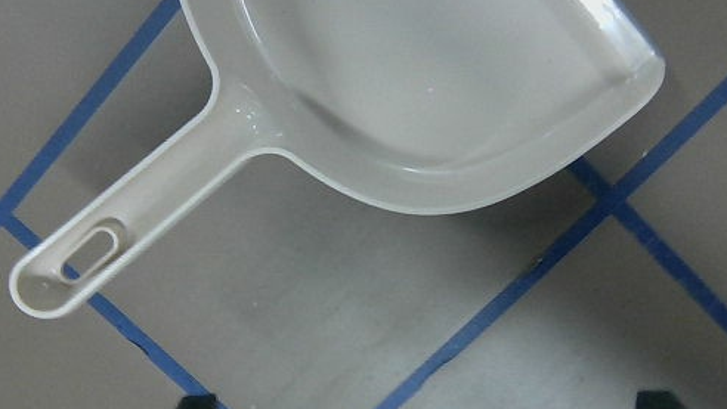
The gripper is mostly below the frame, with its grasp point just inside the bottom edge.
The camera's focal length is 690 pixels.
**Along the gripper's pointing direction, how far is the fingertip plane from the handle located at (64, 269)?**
The approach depth from the fingertips to the handle located at (64, 269) is about 14.8 centimeters.

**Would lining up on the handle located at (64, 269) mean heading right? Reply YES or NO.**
NO.

